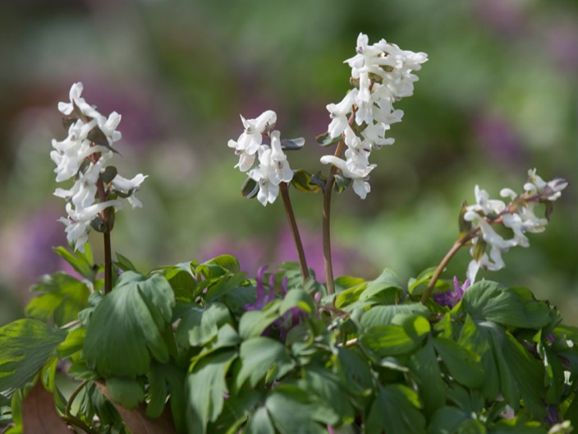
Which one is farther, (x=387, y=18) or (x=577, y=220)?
(x=387, y=18)

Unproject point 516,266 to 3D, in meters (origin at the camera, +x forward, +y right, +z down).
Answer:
(3.32, 0.96, 0.21)

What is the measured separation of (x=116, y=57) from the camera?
313 inches

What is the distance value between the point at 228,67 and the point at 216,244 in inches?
147

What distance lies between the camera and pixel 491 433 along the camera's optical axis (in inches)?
38.1

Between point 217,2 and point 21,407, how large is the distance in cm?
752

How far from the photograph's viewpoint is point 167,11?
903 centimetres

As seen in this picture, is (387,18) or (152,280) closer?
(152,280)

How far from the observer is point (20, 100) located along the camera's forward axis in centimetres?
811

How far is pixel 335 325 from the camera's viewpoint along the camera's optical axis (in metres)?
1.03

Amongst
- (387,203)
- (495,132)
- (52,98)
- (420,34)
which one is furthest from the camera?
(52,98)

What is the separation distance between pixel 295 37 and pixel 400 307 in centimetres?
544

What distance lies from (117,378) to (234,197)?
3.08 meters

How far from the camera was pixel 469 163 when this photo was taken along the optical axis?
460 centimetres

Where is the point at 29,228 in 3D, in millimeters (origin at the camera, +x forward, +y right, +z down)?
(3511, -1121, 49)

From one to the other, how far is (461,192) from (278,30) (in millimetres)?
3227

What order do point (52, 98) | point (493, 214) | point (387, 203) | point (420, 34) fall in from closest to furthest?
1. point (493, 214)
2. point (387, 203)
3. point (420, 34)
4. point (52, 98)

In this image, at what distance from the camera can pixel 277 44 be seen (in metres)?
6.38

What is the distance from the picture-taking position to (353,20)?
250 inches

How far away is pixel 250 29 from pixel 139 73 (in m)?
1.04

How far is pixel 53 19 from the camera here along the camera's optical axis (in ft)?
37.0

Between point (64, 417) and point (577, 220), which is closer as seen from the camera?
point (64, 417)

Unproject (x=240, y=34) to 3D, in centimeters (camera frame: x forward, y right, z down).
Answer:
(696, -42, -157)
